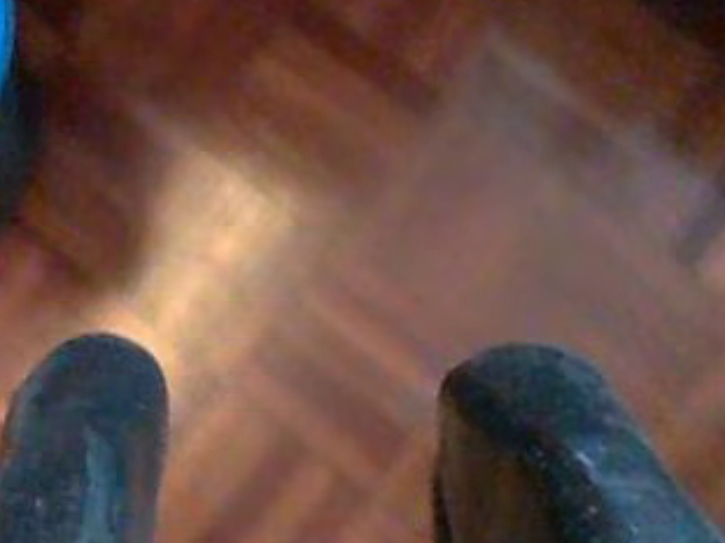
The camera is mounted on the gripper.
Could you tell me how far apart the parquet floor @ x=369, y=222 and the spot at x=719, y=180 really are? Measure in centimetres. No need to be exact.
Roughly 24 centimetres.
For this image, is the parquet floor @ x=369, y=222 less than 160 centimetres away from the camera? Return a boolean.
True
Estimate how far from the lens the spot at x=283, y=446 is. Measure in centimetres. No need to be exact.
66 centimetres from the camera.
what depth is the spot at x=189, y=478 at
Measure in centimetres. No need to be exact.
I'd say 66 centimetres.
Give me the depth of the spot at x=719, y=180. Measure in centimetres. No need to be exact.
The spot at x=719, y=180 sits about 69 centimetres away.
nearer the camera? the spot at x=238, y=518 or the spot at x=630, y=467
Should be the spot at x=630, y=467.
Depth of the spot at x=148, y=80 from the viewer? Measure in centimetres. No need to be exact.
Roughly 69 centimetres from the viewpoint.
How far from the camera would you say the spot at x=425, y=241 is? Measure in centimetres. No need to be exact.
It's about 68 centimetres away.
